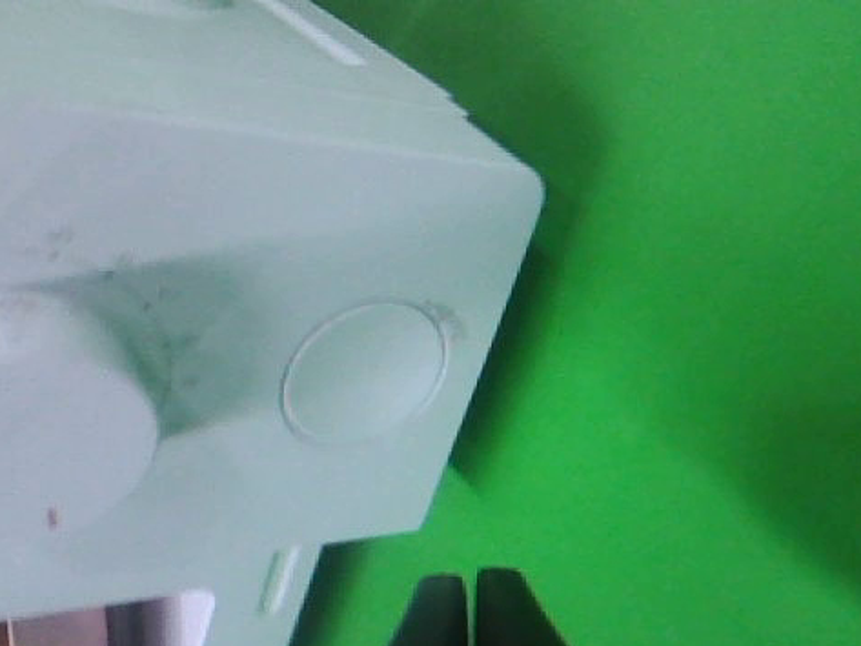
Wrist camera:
What's farther from the viewpoint: the knob seen at [13, 428] or the round button seen at [366, 370]?
The round button.
Quick check: width of the round button seen at [366, 370], in centimeters?
3.3 cm.
The knob seen at [13, 428] from the round button seen at [366, 370], distance, in centimeters?
6.3 cm.
